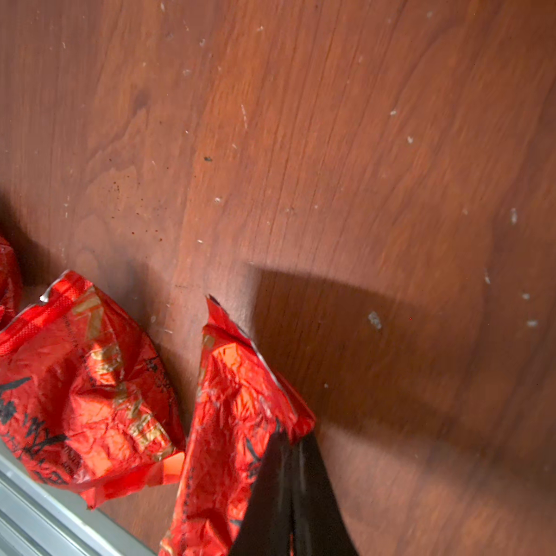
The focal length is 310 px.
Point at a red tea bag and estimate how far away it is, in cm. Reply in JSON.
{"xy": [78, 400], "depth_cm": 11.6}
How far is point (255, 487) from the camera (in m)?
0.064
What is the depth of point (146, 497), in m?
0.161
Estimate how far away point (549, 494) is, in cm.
9.8
